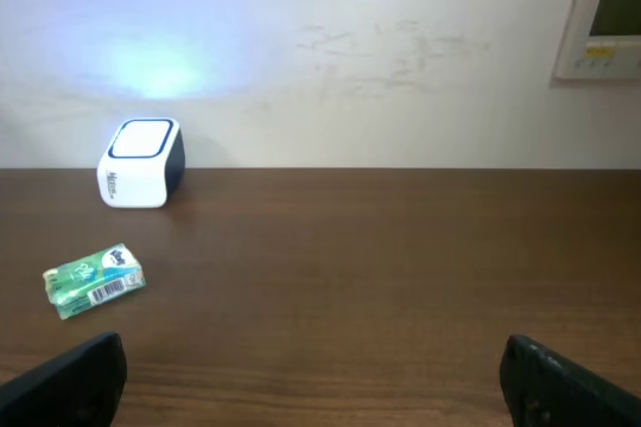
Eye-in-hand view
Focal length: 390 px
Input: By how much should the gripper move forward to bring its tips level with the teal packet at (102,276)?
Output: around 0.218 m
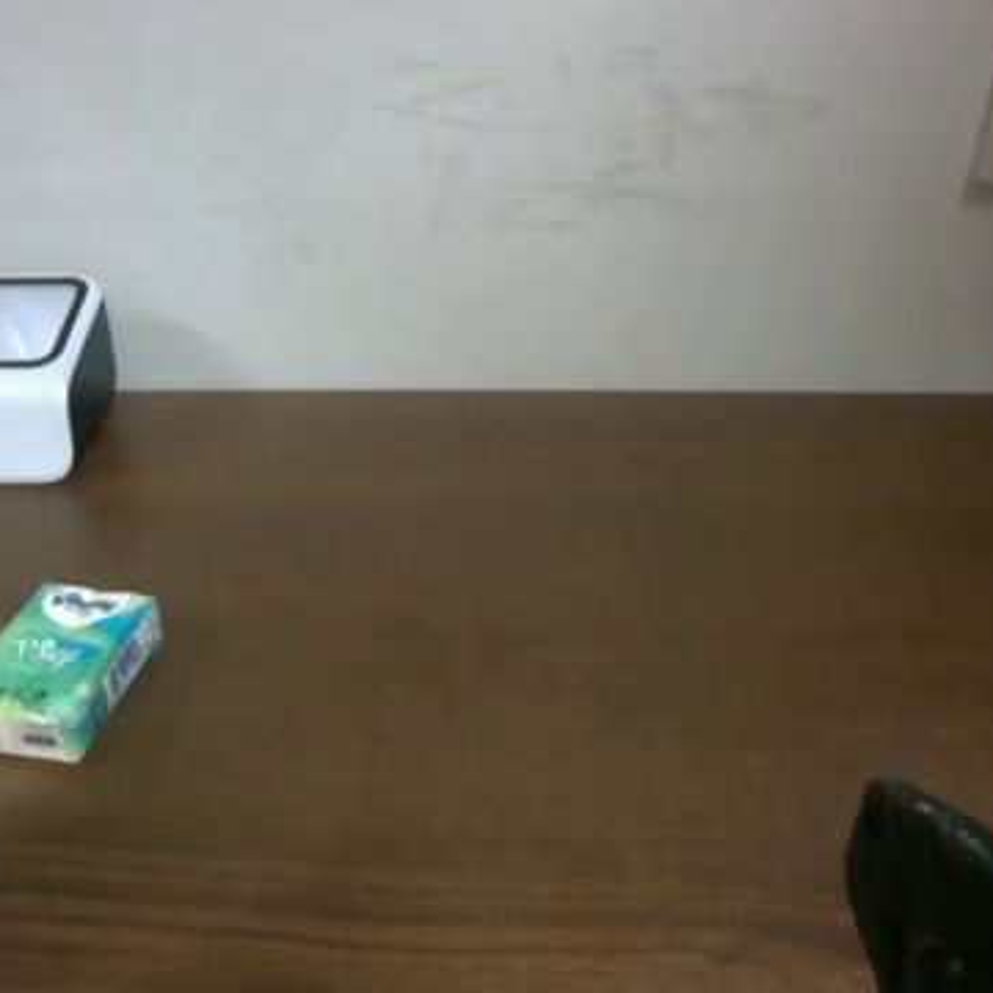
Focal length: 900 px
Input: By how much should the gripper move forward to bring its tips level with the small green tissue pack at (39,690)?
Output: around 0.190 m
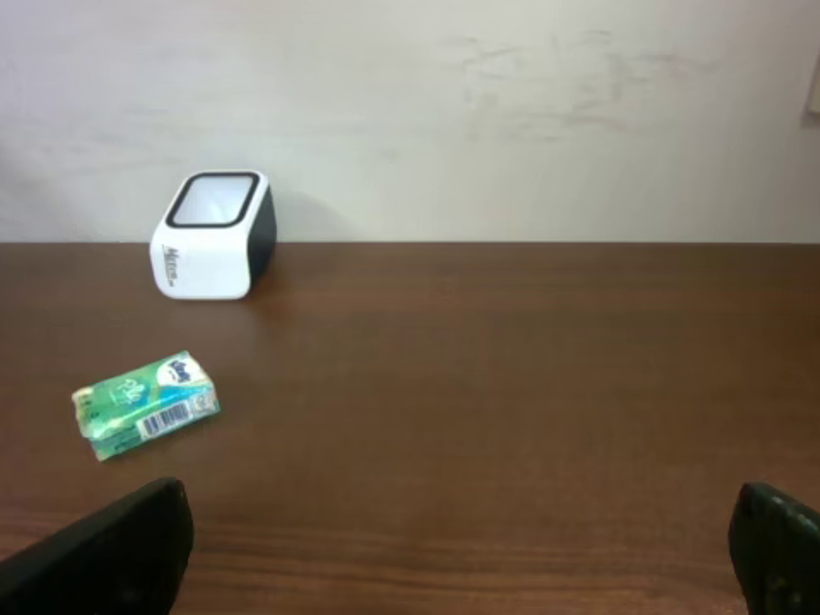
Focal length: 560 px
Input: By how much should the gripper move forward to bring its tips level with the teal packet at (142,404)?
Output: around 0.213 m
